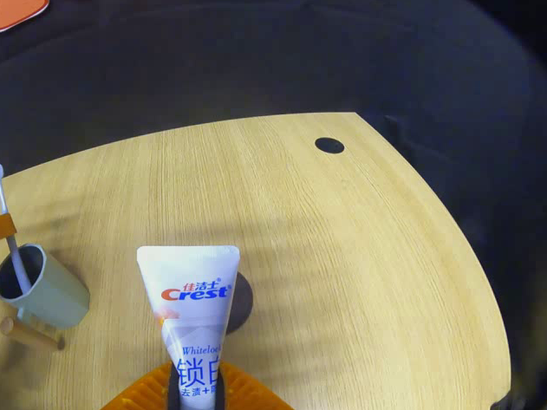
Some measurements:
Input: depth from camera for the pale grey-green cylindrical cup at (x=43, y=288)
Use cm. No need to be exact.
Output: 17 cm or so.
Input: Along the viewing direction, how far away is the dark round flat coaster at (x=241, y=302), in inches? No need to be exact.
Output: Approximately 10 in.
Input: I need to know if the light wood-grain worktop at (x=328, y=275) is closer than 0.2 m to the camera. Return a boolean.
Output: false
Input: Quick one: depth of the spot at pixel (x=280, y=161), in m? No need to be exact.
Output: 0.43 m, roughly.
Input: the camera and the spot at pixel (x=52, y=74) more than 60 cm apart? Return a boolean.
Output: false
